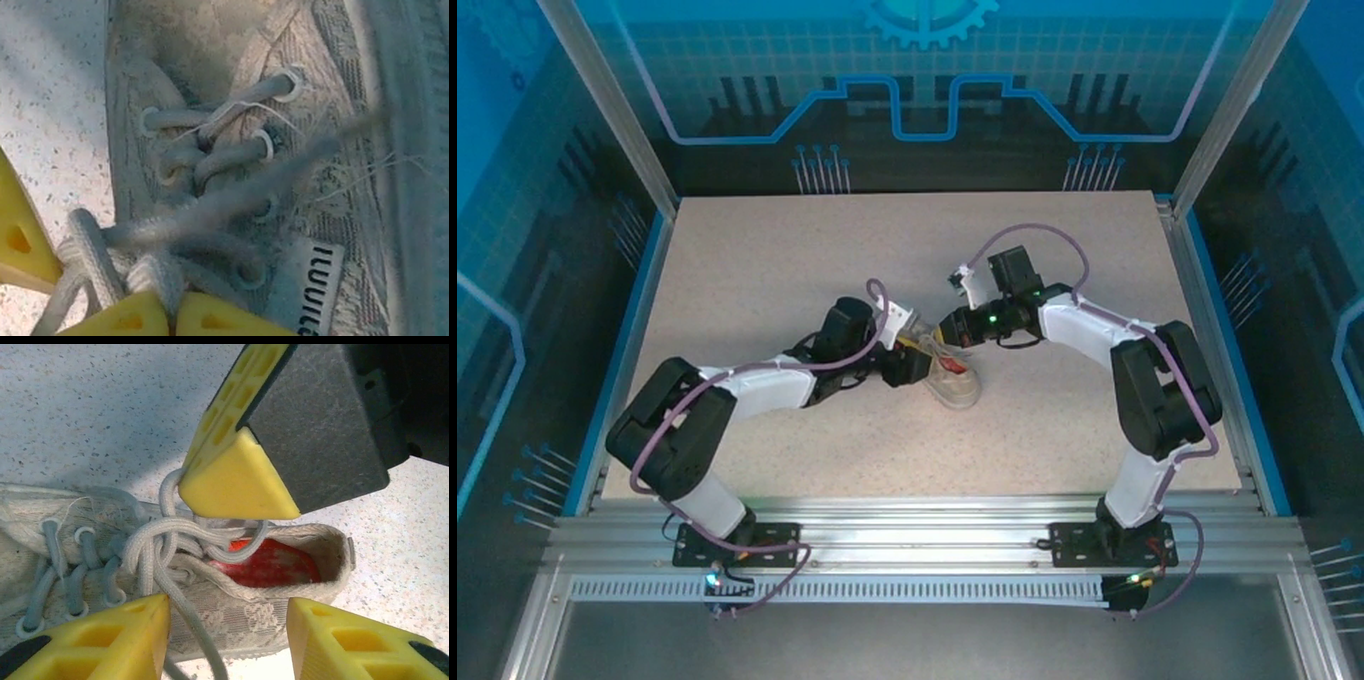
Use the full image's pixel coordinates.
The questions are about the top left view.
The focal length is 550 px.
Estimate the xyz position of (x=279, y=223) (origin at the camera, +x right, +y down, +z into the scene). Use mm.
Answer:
(13, 13, 136)

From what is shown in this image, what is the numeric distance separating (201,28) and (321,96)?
0.046m

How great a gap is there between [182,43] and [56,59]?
117 millimetres

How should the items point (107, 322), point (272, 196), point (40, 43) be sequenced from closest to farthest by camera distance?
point (107, 322)
point (272, 196)
point (40, 43)

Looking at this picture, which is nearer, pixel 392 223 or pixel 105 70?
pixel 392 223

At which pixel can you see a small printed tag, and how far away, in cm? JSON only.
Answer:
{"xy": [317, 280], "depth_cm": 12.9}

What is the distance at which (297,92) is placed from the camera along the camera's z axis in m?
0.138

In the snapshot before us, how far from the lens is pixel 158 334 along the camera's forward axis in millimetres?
77

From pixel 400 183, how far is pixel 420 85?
0.028 m

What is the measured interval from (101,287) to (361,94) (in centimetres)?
7.3

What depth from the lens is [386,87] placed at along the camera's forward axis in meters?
0.132

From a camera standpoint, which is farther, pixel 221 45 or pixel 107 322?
pixel 221 45

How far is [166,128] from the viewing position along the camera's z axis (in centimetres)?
15.3

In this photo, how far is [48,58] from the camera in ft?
0.857

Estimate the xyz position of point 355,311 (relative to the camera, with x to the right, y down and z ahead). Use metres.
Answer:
(0.028, 0.031, 0.125)

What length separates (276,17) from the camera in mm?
141

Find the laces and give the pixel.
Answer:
(207, 163)

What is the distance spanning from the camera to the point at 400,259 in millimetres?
127

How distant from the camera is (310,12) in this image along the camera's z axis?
13.8cm
